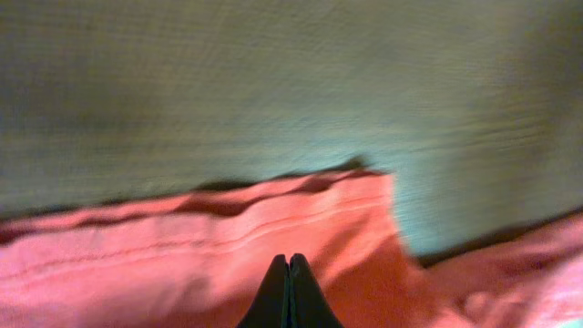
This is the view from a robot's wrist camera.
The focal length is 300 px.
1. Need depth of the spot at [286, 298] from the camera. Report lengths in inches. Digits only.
2.6
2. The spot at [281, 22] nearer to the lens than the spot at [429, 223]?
Yes
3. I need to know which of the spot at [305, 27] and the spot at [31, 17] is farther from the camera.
spot at [305, 27]
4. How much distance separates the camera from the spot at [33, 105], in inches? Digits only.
3.8
